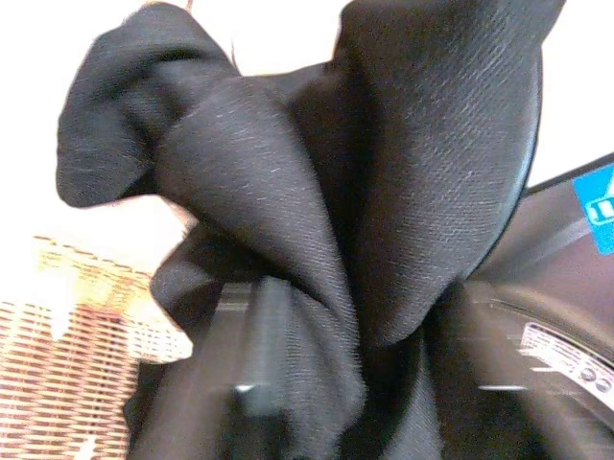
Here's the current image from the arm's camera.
What's the depth of the surface at 602,296 in this frame in cm? Return JSON.
=> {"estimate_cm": 24.7}
So how far away from us is the surface at 432,251 in this picture in cm? Return JSON.
=> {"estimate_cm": 7.6}
i need the depth for the surface at 403,107
I need it in cm. Return JSON.
=> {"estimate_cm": 7.1}
how far is it the surface at 240,179 to the surface at 602,296
I need it in cm. Return JSON.
=> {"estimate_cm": 27.6}
Is the surface at 577,34 nearer than 50 cm to the camera or not? Return JSON.
=> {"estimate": true}
What depth does the camera see the surface at 424,270 at in cm? Return JSON.
=> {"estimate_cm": 7.8}
How far is the surface at 486,153 from me, looking through this camera in cm? Return JSON.
=> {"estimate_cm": 6.9}
